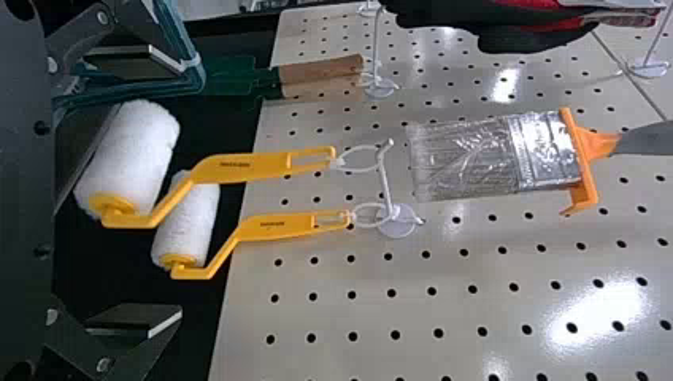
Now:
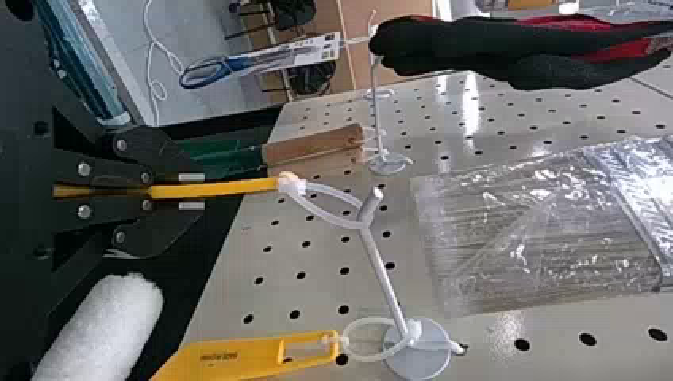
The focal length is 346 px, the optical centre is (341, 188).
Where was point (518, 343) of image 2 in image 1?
[454, 219]
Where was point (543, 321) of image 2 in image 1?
[471, 207]
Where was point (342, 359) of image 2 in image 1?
[350, 226]
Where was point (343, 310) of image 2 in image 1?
[349, 197]
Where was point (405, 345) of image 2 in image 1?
[389, 219]
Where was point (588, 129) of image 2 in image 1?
[535, 71]
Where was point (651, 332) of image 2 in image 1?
[526, 214]
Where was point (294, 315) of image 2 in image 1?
[316, 200]
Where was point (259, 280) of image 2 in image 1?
[287, 176]
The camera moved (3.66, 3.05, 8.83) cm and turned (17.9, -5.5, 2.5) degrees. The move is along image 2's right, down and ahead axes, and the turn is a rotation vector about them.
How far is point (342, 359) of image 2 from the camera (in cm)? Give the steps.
Same point in image 1: (350, 226)
Lens distortion: small
With the camera's turn undone = (350, 226) rotated by (-17.9, 5.5, -2.5) degrees = (390, 343)
Parallax in x = 390 − 342 = 48 px
Pixels from centre = 390 − 341 = 49 px
Depth = (focal length × move right − pixels from centre × move ahead) / parallax = (346 × 3.66 − 49 × 8.83) / 48 = (1266.36 − 432.67) / 48 = 833.69 / 48 = 17.4 cm
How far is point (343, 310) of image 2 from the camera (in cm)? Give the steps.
Same point in image 1: (349, 197)
Lens distortion: small
With the camera's turn undone = (349, 197) rotated by (-17.9, 5.5, -2.5) degrees = (387, 309)
Parallax in x = 387 − 343 = 44 px
Pixels from centre = 387 − 341 = 46 px
Depth = (focal length × move right − pixels from centre × move ahead) / parallax = (346 × 3.66 − 46 × 8.83) / 44 = (1266.36 − 406.18) / 44 = 860.18 / 44 = 19.5 cm
